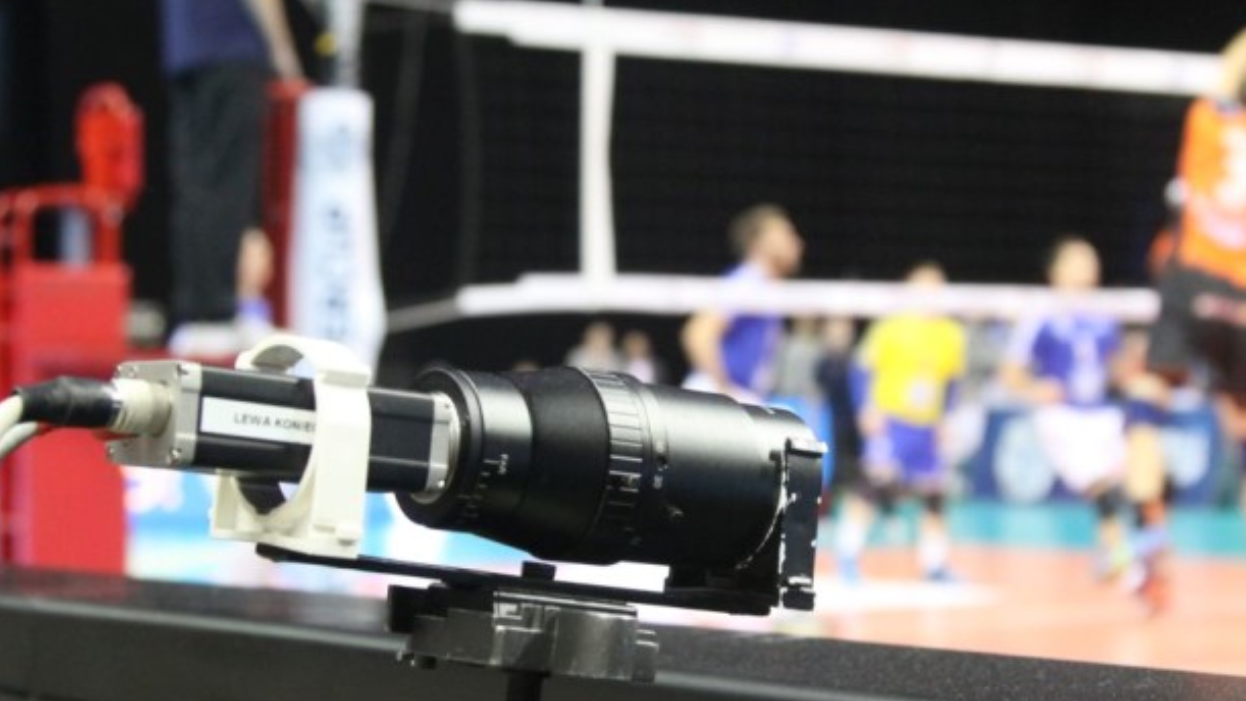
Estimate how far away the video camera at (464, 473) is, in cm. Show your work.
Endpoints: (108, 441), (816, 537)
Real size ≈ 32.2 cm
Apparent size = √((816 - 108)² + (537 - 441)²) = 714 px
Focal length ≈ 2120 px
Depth = focal length · real size / apparent size = 2120 · 32.2 / 714 = 95.6 cm
